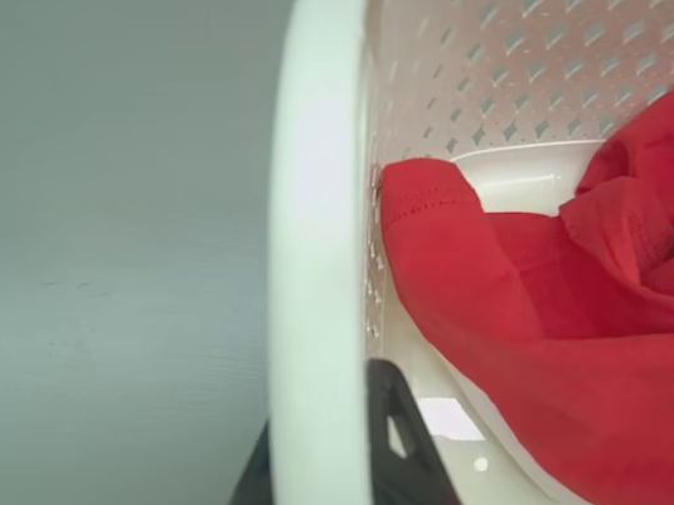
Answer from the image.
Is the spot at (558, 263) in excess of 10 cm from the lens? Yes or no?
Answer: Yes.
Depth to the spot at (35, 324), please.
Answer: The depth at the spot at (35, 324) is 33.6 cm.
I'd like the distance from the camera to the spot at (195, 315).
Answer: The spot at (195, 315) has a depth from the camera of 32.7 cm.
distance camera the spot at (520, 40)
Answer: The z-distance from the camera to the spot at (520, 40) is 19.6 cm.
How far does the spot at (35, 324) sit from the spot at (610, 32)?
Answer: The estimated distance from the spot at (35, 324) to the spot at (610, 32) is 30.3 cm.
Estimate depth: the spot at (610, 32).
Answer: The camera is separated from the spot at (610, 32) by 19.6 cm.
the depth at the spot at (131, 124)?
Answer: The spot at (131, 124) has a depth from the camera of 36.1 cm.
